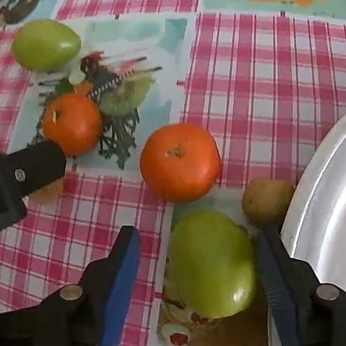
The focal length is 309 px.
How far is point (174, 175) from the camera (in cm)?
13.9
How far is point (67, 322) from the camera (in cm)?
6.4
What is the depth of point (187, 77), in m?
0.188
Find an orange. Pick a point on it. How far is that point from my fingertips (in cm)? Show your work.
Where the fingertips would meet: pixel (197, 240), depth ≈ 12.9 cm
Orange: pixel (181, 162), depth ≈ 13.9 cm
Forward = object depth - fingertip depth = 13.9 - 12.9 = 1.0 cm
Right of the fingertips ≈ -0.8 cm
Down from the fingertips ≈ -3.3 cm
Straight-line distance = √(forward² + right² + down²) = √(1.0² + (-0.8)² + (-3.3)²) = 3.5 cm
